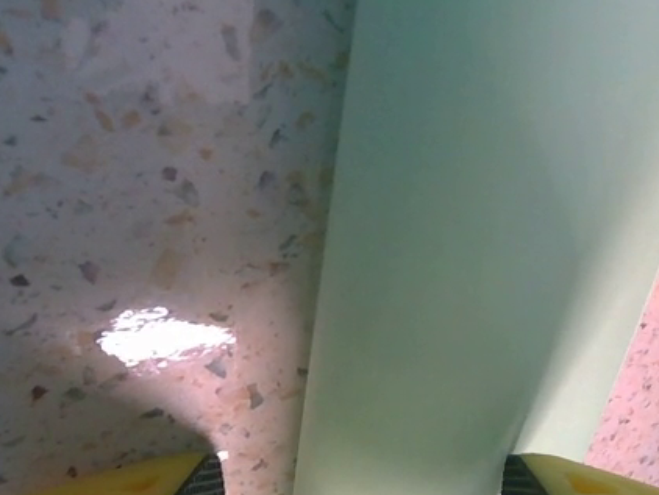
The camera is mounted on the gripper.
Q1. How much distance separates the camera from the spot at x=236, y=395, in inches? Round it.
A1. 3 inches.

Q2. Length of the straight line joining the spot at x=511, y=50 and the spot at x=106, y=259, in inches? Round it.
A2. 2 inches.

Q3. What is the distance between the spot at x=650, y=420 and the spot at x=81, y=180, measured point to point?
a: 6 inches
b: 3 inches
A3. a: 6 inches

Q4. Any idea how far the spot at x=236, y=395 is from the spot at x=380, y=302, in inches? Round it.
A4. 1 inch.

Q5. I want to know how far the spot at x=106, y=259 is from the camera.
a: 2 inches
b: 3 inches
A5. b: 3 inches

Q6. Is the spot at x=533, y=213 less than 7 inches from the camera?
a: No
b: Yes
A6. b: Yes

